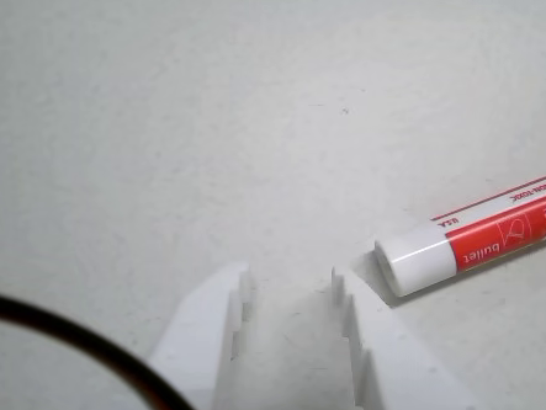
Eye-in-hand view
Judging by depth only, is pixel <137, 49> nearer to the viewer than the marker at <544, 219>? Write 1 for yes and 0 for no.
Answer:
0
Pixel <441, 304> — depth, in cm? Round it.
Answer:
About 13 centimetres
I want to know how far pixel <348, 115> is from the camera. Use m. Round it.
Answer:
About 0.14 metres
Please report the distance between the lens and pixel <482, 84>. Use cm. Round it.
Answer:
About 14 centimetres
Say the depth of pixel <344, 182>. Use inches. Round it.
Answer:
About 5 inches
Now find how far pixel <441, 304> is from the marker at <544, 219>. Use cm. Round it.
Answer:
About 4 centimetres
